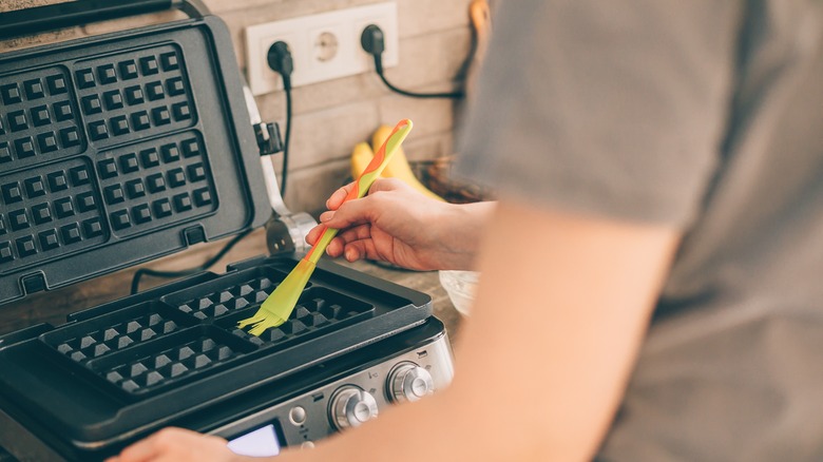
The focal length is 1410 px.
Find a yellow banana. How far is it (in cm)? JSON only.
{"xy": [399, 165], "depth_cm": 152.8}
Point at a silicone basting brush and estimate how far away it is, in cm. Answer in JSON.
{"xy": [307, 263], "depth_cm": 119.8}
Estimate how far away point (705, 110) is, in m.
0.79
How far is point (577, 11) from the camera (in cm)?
78.7
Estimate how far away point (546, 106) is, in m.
0.79
